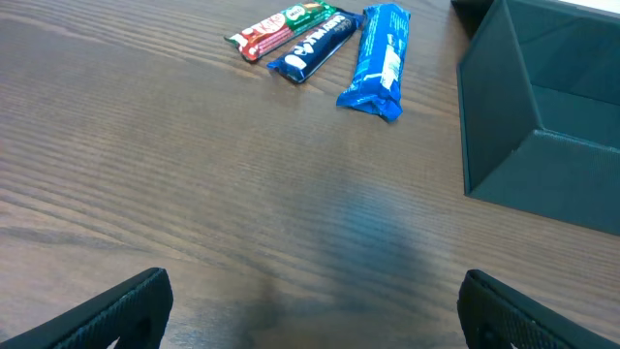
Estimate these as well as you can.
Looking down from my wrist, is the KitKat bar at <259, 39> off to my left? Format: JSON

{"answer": true}

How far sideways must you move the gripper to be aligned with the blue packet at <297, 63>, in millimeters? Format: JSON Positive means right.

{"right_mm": -13}

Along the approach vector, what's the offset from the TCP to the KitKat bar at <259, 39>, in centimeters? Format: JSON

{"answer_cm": 26.4}

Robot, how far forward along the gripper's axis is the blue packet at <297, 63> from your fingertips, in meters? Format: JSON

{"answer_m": 0.235}

